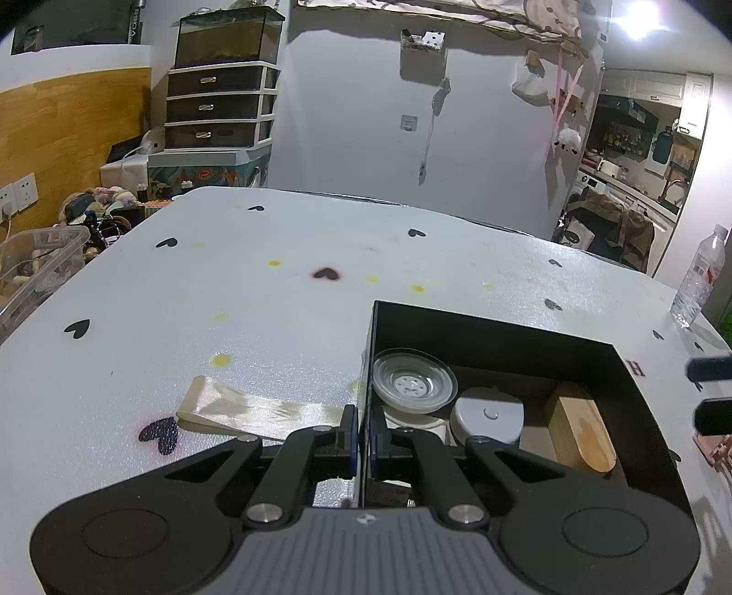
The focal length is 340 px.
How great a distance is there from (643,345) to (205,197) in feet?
2.419

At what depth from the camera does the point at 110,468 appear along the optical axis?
0.502 ft

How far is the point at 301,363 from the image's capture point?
0.254 metres

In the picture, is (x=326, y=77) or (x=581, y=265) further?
(x=326, y=77)

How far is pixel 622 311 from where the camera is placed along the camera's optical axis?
43.1cm

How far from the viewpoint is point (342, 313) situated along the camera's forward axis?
0.312 m

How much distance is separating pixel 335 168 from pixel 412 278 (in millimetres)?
907

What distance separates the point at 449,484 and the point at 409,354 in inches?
6.15

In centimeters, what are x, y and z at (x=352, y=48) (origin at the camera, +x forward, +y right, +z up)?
(83.0, -4.4, 93.6)

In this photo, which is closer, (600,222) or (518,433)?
(518,433)

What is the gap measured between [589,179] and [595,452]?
9.854ft

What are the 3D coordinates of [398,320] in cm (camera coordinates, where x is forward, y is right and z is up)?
(21.7, 2.1, 0.9)

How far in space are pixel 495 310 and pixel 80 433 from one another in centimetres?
40.2

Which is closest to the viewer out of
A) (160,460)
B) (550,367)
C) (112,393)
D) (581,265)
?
(160,460)

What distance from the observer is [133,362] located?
222 millimetres

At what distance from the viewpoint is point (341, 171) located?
1112mm

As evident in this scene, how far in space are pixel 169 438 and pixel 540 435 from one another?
0.852ft

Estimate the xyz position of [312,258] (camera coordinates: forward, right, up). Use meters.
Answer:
(0.386, -0.062, 0.088)

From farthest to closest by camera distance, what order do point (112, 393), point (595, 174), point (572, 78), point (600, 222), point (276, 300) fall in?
point (595, 174)
point (600, 222)
point (572, 78)
point (276, 300)
point (112, 393)

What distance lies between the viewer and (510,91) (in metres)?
0.866

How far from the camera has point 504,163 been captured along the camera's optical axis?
1.037 m

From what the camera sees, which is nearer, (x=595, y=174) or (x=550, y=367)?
(x=550, y=367)

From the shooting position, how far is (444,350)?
0.758 ft
